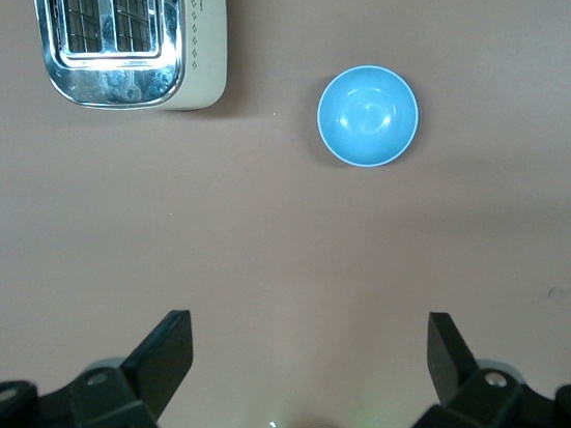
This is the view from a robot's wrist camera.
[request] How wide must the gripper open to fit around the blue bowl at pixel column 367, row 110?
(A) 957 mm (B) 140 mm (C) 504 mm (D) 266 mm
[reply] (B) 140 mm
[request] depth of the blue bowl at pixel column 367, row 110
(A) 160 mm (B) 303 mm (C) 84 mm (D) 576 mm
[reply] (D) 576 mm
